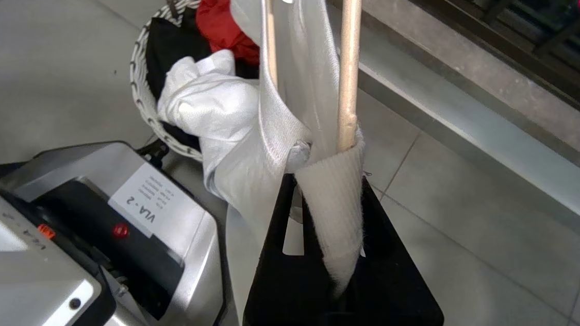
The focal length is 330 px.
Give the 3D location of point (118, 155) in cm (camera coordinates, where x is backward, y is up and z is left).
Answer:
(-65.7, 1.4, 33.7)

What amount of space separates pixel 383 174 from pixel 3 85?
3.965 feet

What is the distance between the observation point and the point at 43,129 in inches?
39.12

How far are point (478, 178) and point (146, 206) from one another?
99.6 centimetres

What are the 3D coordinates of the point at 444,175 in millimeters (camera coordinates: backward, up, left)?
(-1074, -42, -499)

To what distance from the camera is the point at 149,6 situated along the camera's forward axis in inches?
47.04

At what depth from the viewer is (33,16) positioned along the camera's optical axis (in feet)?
3.738

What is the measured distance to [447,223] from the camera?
1.041 m

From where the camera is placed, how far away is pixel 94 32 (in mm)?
1155

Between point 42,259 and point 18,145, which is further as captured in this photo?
point 18,145

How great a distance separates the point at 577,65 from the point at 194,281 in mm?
953

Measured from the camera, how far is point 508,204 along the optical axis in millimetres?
1065

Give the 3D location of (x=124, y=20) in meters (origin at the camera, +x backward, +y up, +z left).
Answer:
(-1.176, 0.501, 0.581)

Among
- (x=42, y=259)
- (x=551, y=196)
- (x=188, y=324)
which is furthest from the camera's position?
(x=551, y=196)

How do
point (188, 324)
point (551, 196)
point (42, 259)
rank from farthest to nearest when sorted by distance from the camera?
1. point (551, 196)
2. point (188, 324)
3. point (42, 259)

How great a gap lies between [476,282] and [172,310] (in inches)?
33.62

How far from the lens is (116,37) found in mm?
1160

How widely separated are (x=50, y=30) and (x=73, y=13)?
97 millimetres

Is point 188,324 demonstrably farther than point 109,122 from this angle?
No

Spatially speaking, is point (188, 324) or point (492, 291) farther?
point (492, 291)

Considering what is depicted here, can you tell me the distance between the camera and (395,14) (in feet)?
2.609

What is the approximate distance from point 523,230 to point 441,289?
1.151 ft

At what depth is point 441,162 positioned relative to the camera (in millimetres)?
1084
